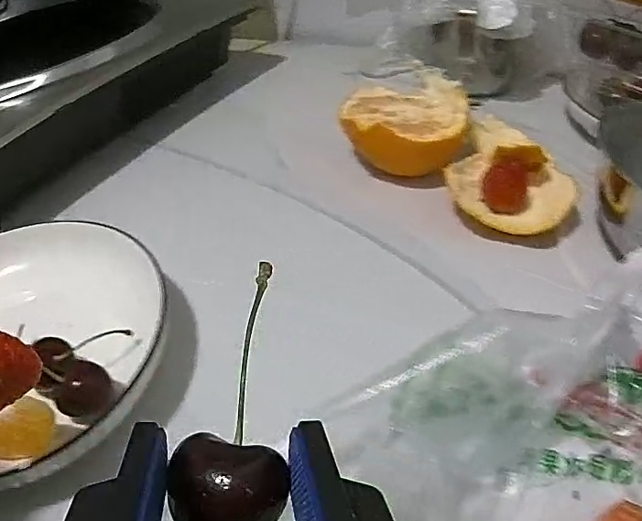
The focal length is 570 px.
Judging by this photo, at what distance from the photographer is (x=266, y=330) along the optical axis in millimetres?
297

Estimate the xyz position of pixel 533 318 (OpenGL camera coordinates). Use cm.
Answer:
(8.2, -2.1, -20.6)

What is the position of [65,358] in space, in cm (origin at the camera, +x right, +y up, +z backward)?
(-12.0, -4.6, -24.4)

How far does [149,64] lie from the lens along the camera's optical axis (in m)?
0.430

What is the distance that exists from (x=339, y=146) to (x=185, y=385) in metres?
0.246

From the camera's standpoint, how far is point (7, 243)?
317 millimetres

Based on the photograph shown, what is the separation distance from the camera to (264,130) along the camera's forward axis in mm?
472

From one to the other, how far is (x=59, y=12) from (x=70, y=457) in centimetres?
45.4

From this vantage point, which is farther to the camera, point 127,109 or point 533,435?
point 127,109

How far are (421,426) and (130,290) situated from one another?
0.175 metres

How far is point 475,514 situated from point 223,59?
0.494m

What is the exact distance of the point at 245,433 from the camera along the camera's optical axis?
0.247 meters

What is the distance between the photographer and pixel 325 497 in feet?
0.304

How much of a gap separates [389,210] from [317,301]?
0.321 ft

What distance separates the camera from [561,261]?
0.329 metres

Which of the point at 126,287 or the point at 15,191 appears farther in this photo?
the point at 15,191

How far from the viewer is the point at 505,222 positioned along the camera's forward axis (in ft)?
1.112

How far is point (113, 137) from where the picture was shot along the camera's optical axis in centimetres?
47.1

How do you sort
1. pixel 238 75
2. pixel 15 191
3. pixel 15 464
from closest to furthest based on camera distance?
pixel 15 464 → pixel 15 191 → pixel 238 75

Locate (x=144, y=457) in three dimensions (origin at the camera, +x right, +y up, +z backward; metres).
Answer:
(-0.033, -0.038, -0.100)

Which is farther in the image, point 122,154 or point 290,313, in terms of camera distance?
point 122,154

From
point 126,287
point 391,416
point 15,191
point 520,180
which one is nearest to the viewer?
point 391,416

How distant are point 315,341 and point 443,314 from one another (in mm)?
72
